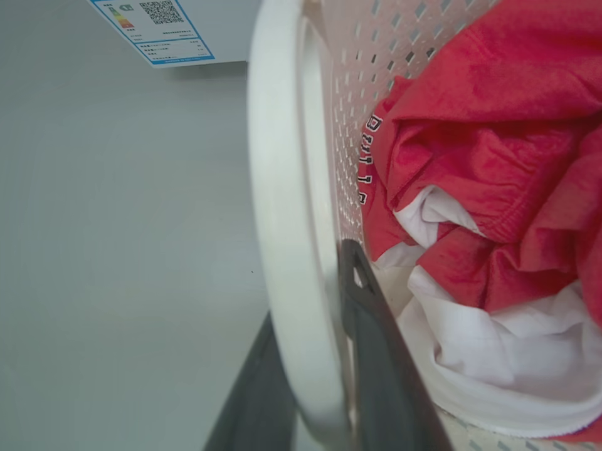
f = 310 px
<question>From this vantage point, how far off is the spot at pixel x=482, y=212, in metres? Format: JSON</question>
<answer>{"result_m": 0.146}</answer>
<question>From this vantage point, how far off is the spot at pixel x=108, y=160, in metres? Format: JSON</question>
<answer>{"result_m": 0.261}</answer>
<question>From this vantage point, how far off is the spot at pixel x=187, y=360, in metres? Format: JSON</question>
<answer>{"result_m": 0.243}</answer>
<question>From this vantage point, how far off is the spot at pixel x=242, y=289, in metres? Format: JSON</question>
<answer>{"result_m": 0.246}</answer>
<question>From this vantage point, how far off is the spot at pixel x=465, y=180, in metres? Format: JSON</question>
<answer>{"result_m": 0.150}</answer>
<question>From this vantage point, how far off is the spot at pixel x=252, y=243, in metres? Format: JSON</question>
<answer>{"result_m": 0.250}</answer>
